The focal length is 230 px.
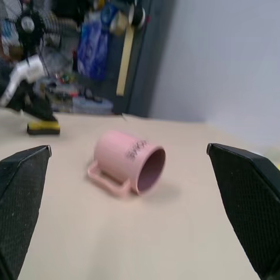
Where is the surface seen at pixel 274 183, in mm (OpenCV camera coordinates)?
(38, 12, 69)

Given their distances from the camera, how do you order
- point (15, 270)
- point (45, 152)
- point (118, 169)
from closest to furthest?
point (15, 270)
point (45, 152)
point (118, 169)

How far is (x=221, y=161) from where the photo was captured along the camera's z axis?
95 mm

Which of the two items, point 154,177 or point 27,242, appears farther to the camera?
point 154,177

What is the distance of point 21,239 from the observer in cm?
6.7

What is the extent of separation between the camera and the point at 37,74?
42.2 centimetres

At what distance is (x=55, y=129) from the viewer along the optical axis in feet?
1.508

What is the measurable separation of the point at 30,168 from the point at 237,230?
75 millimetres

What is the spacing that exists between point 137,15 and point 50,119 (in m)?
0.717

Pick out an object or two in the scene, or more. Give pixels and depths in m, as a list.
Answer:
- mug (129, 162): 0.317 m

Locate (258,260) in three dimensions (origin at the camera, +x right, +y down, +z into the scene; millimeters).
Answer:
(35, 36, 72)

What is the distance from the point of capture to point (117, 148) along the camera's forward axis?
0.330 meters

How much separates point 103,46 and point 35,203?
1.192 meters

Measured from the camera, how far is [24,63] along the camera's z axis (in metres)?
0.412

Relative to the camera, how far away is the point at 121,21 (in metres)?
1.025

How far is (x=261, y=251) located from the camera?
0.070 meters

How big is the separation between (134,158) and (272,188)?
0.251 meters

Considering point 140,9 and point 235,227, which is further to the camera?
point 140,9
